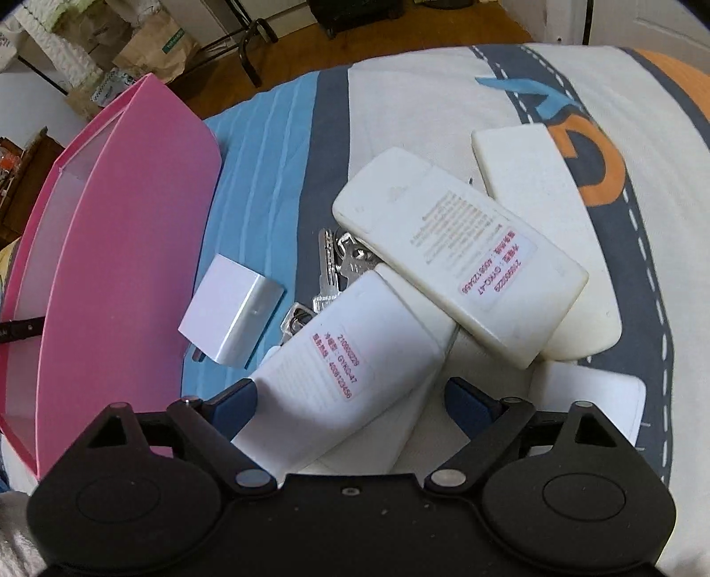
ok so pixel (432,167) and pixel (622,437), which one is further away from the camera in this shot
pixel (432,167)

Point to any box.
(124,248)

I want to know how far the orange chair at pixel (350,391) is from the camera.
no orange chair visible

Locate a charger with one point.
(231,310)

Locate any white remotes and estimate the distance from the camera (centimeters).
(457,253), 13.7 centimetres

